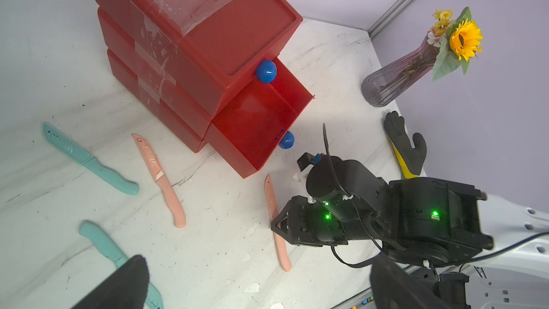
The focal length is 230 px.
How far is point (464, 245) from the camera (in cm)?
22.1
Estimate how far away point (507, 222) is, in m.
0.226
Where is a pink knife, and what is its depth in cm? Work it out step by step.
Pixel: (147, 151)
Endpoints: (141, 137), (183, 227)
Size in pixels = √((183 - 141)² + (227 - 137)²) = 99 px
True size ≈ 16.3 cm
Distance from the camera = focal length × true size / size in pixels = 230 × 16.3 / 99 = 37.9 cm
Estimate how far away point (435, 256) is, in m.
0.233
